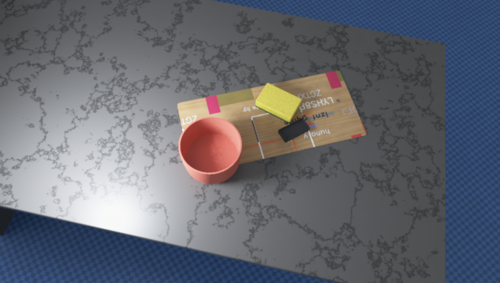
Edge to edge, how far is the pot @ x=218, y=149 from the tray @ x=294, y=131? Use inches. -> 4.6
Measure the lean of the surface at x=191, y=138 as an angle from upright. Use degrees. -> 5
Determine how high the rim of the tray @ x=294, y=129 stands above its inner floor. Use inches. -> 0.3
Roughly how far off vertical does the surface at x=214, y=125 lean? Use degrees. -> 3
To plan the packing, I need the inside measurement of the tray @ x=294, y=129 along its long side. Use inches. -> 3.0
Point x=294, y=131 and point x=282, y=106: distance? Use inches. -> 3.0
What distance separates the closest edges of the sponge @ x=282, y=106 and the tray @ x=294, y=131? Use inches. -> 0.2
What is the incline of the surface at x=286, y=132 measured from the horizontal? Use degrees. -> 0
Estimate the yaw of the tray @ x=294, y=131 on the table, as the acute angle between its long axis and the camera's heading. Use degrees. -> 56
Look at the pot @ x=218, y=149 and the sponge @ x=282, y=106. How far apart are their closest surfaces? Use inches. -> 4.6
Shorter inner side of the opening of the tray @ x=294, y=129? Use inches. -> 1.4
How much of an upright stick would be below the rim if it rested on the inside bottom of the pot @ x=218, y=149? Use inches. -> 3.2
